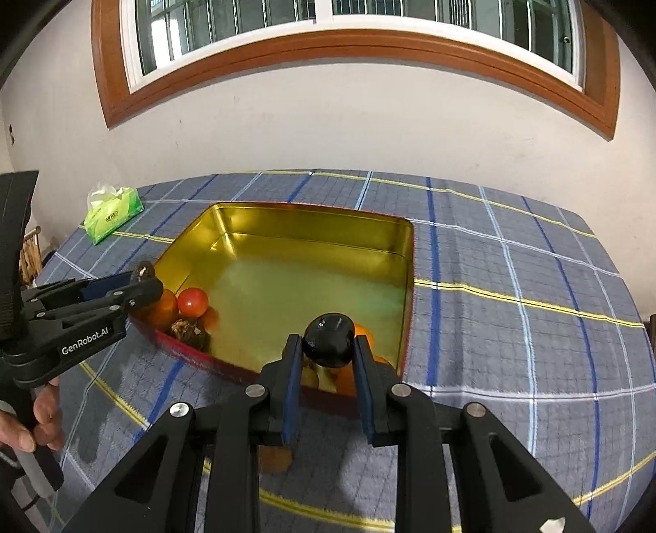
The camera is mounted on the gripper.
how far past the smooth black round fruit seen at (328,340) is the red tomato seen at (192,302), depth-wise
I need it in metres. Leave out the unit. 0.096
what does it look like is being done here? a gripper is holding a round black item over a tray, seemingly picking it up or putting it down.
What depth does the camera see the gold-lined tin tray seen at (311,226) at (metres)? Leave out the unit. 0.271
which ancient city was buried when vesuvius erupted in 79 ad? pompeii
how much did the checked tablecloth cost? can't tell from a photo
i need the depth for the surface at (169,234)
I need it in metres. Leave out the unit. 0.332
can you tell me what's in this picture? a black gripper holds a dark round object by a shiny gold-coloured tray with some fruit in it, on a table with a blue-grey checked cloth beneath a curved window.
